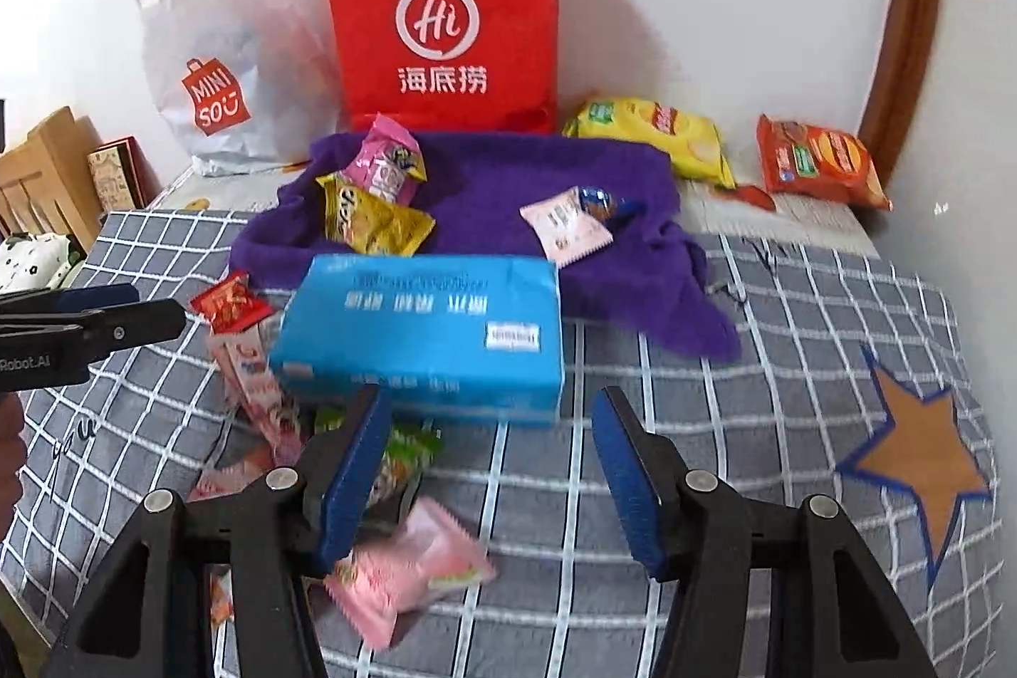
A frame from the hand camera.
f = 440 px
**With equal real widths, which would appear wider in the image: the green packet at column 405, row 456 or the yellow packet at column 372, row 221?**
the green packet

**Does hugging the right side of the frame give more or less clearance from the orange-red bag at column 818, row 161 than hugging the left side?**
less

**The arm must reach the pink wrapped snack, starting from the pale pink sachet at column 565, row 224; which direction across the image is that, left or right?**
left

